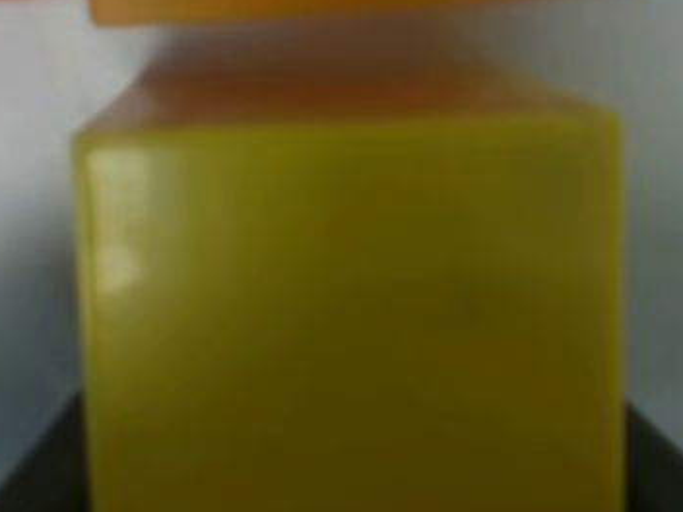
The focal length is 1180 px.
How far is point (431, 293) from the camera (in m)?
0.087
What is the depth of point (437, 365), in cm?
8.8
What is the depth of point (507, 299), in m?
0.087
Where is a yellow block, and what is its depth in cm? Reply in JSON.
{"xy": [350, 280], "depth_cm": 8.6}
